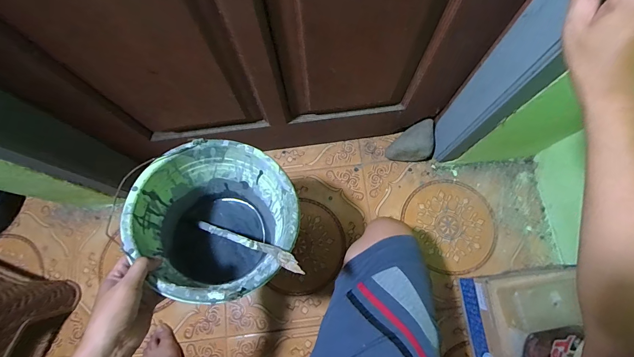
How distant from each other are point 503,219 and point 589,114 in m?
0.627

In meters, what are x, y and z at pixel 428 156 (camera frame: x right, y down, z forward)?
(0.298, -0.060, 0.854)

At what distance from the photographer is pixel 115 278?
40.7 cm

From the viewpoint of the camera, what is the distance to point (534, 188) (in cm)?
86.7

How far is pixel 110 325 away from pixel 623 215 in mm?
526

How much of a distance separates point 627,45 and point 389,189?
634 millimetres

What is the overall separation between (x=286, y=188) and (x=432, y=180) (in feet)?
1.709

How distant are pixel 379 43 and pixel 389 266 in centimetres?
38.7

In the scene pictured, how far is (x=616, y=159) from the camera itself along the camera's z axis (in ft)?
0.921

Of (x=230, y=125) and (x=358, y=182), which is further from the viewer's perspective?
(x=358, y=182)

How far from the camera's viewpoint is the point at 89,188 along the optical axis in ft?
2.581

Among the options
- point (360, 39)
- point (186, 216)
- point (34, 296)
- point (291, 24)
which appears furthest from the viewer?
point (34, 296)

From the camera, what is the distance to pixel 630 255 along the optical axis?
272mm

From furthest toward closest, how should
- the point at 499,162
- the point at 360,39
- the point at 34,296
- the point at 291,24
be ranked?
the point at 499,162, the point at 34,296, the point at 360,39, the point at 291,24

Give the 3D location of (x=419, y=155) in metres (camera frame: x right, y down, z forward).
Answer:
(0.271, -0.062, 0.847)

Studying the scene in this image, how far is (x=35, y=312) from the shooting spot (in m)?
0.679

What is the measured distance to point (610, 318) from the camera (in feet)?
0.942

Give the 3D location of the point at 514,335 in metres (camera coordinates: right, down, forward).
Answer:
(0.383, 0.304, 0.620)

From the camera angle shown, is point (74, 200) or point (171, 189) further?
point (74, 200)

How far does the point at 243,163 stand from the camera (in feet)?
1.817

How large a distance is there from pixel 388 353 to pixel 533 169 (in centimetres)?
67.9

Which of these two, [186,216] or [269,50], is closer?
[269,50]

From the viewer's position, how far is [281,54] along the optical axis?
1.757 feet
